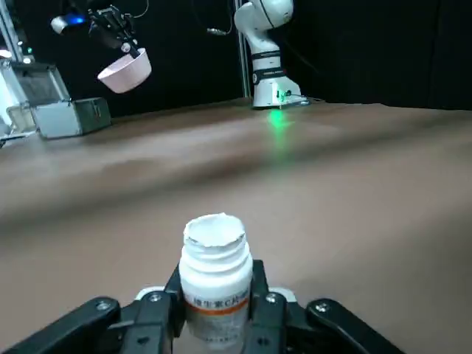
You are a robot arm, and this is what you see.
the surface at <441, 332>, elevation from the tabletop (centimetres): 0
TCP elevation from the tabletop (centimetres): 4
